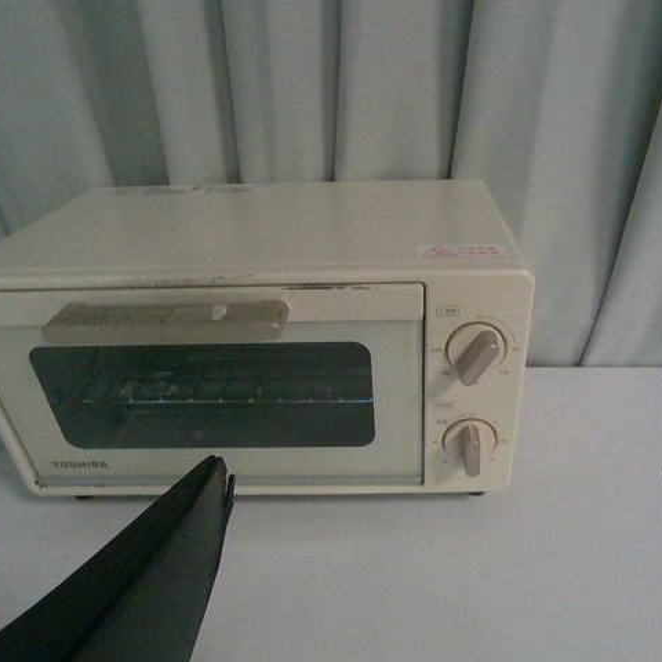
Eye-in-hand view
Operator: How far should you strafe to line up with the handle located at (82, 323), in cm?
Robot: left by 17.1
Operator: How far ahead of your fingertips is the handle located at (82, 323), counting only the way the gripper faces, in cm? Number only.
Robot: 18.4
